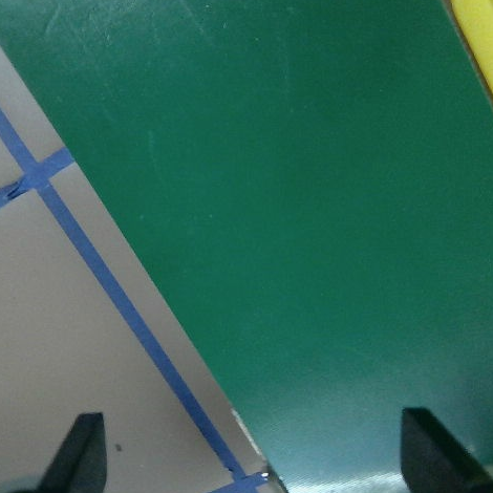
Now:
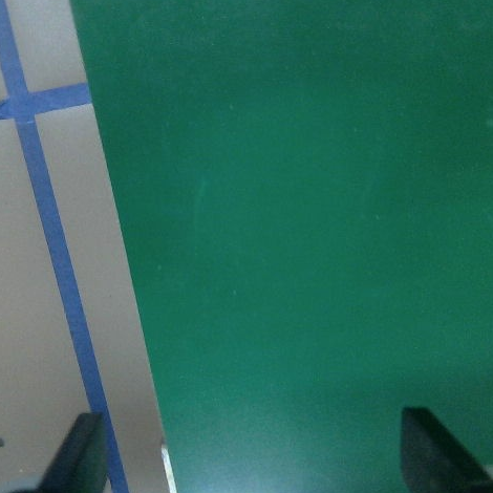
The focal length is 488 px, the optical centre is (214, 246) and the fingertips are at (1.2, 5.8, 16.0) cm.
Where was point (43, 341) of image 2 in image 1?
[123, 357]
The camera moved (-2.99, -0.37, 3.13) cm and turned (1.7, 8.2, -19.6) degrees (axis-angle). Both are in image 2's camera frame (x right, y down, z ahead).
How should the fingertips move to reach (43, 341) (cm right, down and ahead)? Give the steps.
Match in image 1: (123, 357)
Lens distortion: small
Corrected for the turn = (123, 357) rotated by (-1.7, -8.2, 19.6) degrees = (12, 326)
Shift in x = 12 - 43 = -31 px
Pixels from centre = 12 - 214 = -202 px
Depth = (focal length * move right - pixels from centre * move ahead) / shift = (488 * (-2.99) - (-202) * 3.13) / (-31) = (-1459.12 - (-632.26)) / (-31) = -826.86 / (-31) = 26.7 cm
Right of the camera = (x - centre x) * depth / focal length = (43 - 214) * 26.7 / 488 = -9.4 cm
Down from the camera = (y - centre y) * depth / focal length = (341 - 246) * 26.7 / 488 = 5.2 cm
Offset = (right, down, depth) - fingertips = (-9.4, 5.2, 26.7) - (1.2, 5.8, 16.0) = (-10.6, -0.6, 10.7) cm
Between the fingers? no
